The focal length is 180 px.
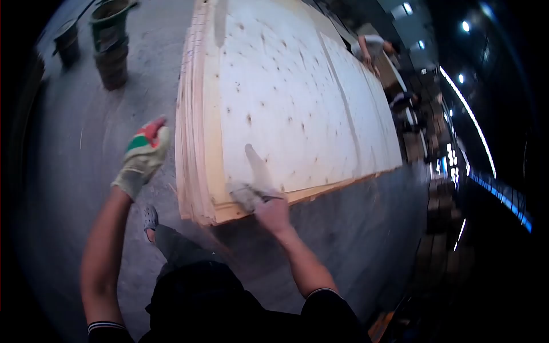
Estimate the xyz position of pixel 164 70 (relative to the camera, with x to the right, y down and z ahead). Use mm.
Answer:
(-968, -922, 1176)

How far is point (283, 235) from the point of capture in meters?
0.385

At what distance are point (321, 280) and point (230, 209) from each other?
30.8cm

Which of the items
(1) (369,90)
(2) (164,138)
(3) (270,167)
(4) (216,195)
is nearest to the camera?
(2) (164,138)

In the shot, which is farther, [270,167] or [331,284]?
[270,167]

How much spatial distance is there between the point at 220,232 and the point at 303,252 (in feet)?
3.399

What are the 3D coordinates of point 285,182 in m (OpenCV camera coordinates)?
(0.050, 0.039, 0.603)

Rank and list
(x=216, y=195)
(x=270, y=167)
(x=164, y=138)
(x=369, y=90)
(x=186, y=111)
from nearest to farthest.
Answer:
(x=164, y=138)
(x=216, y=195)
(x=270, y=167)
(x=186, y=111)
(x=369, y=90)

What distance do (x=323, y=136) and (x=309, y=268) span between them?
23.36 inches

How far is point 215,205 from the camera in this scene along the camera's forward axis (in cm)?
45.4

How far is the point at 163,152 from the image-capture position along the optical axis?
0.325 metres

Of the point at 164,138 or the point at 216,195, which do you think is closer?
the point at 164,138

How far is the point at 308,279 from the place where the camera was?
352mm

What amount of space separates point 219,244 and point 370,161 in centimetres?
129.4

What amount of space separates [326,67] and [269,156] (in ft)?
2.632

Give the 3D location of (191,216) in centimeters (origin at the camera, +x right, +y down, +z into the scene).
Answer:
(-37.1, 21.0, 74.9)

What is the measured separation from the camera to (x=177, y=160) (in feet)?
2.518

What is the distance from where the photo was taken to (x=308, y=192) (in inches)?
26.18

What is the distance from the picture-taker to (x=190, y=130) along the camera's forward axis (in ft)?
2.106

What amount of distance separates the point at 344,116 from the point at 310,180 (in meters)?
0.528

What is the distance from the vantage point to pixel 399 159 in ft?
5.708

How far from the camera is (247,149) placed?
1.751 ft
